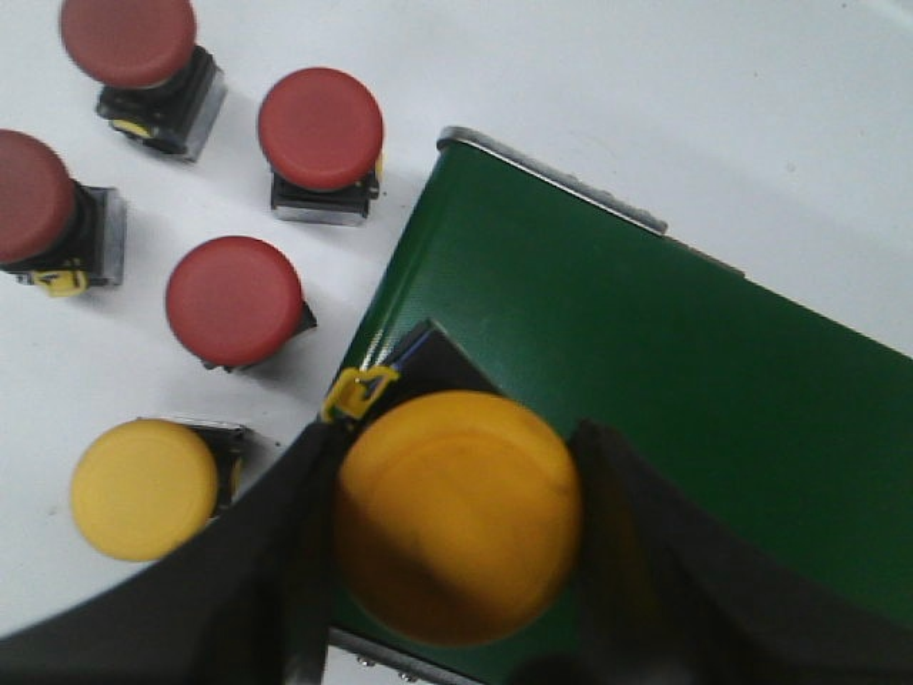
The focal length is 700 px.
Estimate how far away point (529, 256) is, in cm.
22.5
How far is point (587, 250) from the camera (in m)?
0.229
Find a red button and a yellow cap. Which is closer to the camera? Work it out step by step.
Red button: at (321, 122), depth ≈ 21.3 cm
Yellow cap: at (144, 485), depth ≈ 19.3 cm
Depths: 19.3 < 21.3
Closer: yellow cap
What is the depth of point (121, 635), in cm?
6.1
